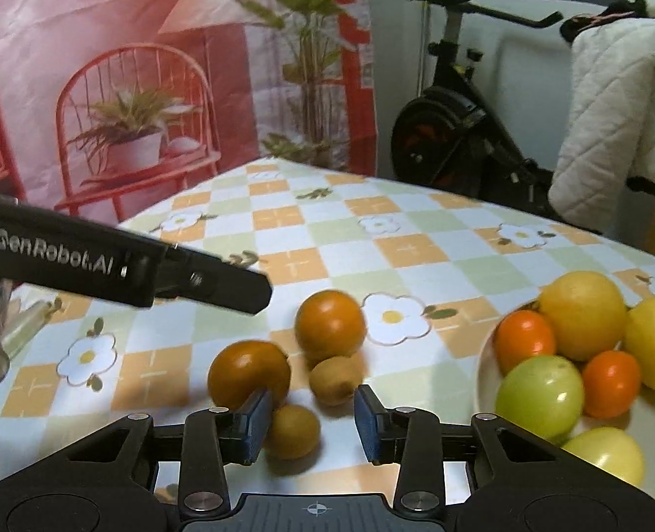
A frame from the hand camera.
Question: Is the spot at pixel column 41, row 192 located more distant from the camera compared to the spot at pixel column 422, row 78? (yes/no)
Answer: no

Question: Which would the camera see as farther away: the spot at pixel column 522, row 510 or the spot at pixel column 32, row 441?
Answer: the spot at pixel column 32, row 441

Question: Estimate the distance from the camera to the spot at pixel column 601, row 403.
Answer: around 14.0 centimeters

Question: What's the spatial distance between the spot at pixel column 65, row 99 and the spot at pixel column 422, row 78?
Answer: around 134.1 centimeters

